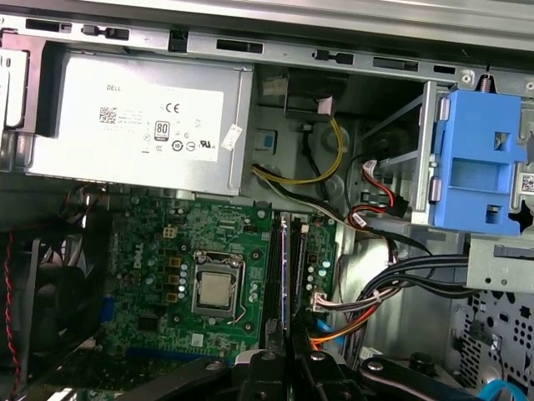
Do you know how wide the power supply box is?
Answer: 7.8 centimeters
What's the end-to-end length of the power supply box?
Answer: 11.6 centimeters
How far away does the power supply box sit from the point where this was shot?
Answer: 20.1 centimeters
